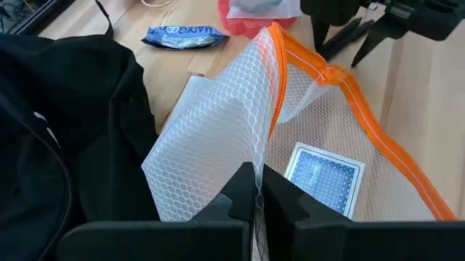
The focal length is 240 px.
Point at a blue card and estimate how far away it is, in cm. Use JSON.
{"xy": [324, 176], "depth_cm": 23.6}
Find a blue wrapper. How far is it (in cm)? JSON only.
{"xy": [176, 34], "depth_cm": 36.2}
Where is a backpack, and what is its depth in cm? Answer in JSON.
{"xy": [62, 130], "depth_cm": 25.5}
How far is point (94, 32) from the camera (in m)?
0.410
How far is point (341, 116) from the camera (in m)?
0.267
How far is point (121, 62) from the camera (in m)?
0.274
